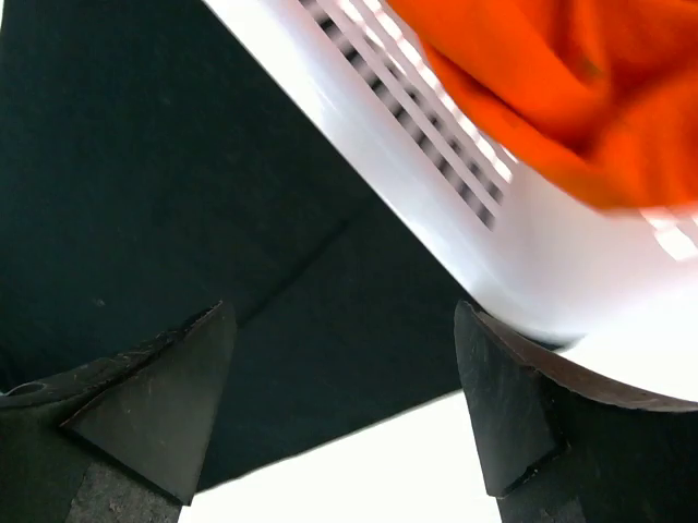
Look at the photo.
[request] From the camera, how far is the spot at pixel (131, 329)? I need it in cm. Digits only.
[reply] 41.1
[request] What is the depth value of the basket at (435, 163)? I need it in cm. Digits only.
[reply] 22.5
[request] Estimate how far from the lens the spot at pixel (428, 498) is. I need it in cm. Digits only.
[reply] 45.2
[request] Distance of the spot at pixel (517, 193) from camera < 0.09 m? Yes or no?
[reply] No.
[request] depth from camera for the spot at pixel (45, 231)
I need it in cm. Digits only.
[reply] 35.9
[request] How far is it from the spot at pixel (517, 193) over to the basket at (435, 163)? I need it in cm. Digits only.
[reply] 4.5
